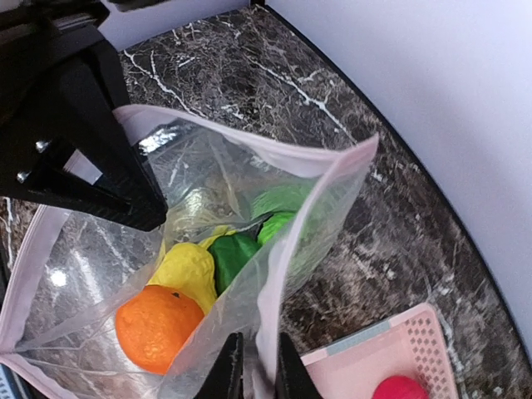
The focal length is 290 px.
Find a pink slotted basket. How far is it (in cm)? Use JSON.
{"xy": [405, 344], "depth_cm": 33.7}
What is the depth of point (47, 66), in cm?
6.0
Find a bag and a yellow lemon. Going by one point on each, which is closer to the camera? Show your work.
Bag: at (81, 265), depth ≈ 35.3 cm
Yellow lemon: at (185, 270), depth ≈ 25.8 cm
Comparison: 25.8 < 35.3
Closer: yellow lemon
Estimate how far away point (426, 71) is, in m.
0.372
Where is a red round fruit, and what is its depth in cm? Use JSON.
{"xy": [397, 386], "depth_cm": 27.3}
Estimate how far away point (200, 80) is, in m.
0.488
